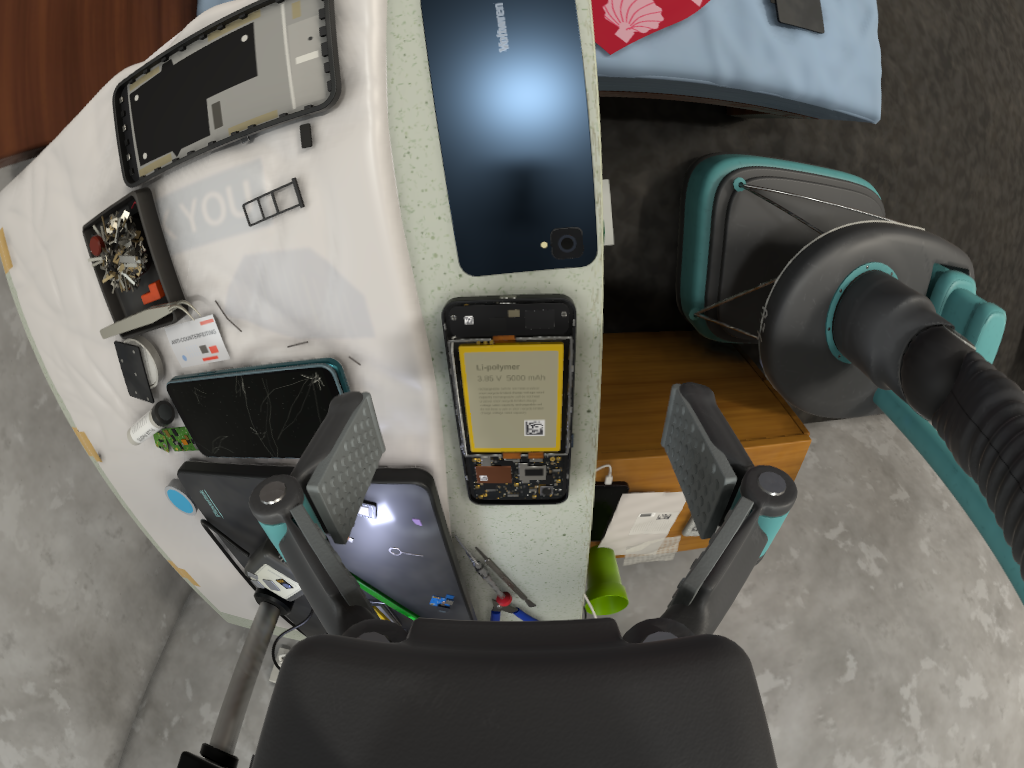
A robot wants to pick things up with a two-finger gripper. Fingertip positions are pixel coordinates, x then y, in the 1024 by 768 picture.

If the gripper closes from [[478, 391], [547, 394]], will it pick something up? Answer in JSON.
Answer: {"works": false, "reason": "too_narrow"}

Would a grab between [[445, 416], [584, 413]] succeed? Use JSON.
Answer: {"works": true}

